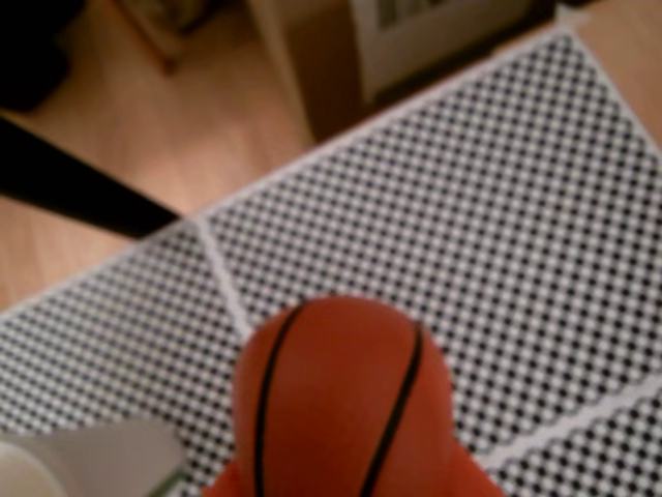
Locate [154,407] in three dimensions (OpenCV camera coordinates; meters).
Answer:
(-0.116, 0.102, 0.239)

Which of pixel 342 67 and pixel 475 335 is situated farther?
pixel 342 67

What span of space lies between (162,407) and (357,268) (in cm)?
15.8

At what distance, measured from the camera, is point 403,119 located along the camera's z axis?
244mm

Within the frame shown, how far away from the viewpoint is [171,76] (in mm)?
778

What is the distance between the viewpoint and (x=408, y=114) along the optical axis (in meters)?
0.244

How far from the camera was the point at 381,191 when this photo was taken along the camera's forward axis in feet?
0.787

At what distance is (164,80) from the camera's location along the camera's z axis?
2.556ft

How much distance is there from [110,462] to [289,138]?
64.7 centimetres

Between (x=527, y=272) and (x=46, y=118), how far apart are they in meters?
1.016

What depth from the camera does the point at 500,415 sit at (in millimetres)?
213

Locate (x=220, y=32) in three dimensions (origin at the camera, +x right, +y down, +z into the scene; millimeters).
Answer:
(-233, -476, 776)

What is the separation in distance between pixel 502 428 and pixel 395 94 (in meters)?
0.369

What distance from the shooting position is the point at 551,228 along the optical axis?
22.3 cm

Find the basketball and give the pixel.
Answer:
(341,399)

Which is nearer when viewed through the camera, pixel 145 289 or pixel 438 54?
pixel 145 289

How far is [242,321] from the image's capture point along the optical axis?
23.9 cm
